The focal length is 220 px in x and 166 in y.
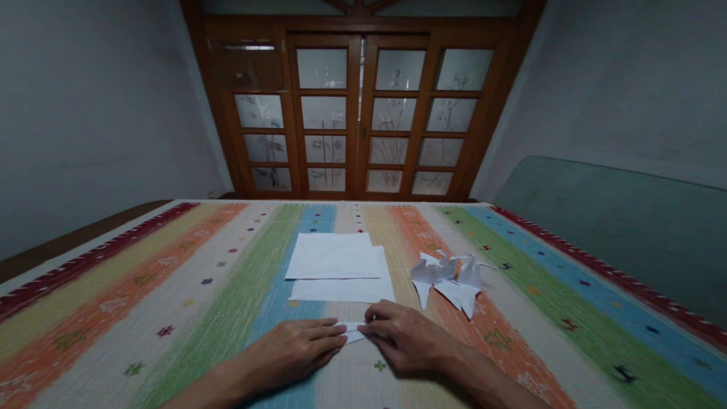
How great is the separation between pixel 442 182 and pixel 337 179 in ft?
3.922

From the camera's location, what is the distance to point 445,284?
490mm

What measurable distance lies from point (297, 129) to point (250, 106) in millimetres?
483

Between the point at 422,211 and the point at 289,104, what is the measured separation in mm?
1826

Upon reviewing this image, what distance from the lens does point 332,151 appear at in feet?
7.154

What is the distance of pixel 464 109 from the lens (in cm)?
202.2

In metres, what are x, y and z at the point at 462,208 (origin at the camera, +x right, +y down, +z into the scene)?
(0.402, 0.023, 0.933)

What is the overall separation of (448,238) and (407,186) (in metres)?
1.843

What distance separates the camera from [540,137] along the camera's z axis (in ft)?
5.623

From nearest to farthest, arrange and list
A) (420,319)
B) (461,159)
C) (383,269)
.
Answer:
(420,319) < (383,269) < (461,159)

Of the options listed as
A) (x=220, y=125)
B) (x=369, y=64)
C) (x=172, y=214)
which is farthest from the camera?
(x=220, y=125)

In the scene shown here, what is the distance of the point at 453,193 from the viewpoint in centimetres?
275.4

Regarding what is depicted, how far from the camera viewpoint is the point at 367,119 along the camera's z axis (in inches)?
79.83

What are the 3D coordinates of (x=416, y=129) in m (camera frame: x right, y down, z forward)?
(0.497, -0.942, 2.088)

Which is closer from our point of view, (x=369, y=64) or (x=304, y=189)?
(x=369, y=64)

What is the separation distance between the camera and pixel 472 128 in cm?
214.2

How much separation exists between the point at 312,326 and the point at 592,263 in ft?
2.425

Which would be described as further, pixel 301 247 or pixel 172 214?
pixel 172 214

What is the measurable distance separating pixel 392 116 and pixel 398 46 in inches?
24.69

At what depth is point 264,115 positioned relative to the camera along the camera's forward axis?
192.1 cm

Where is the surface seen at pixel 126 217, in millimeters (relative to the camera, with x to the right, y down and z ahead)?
(-878, 63, 743)

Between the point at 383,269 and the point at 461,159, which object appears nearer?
the point at 383,269

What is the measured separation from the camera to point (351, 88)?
6.095ft
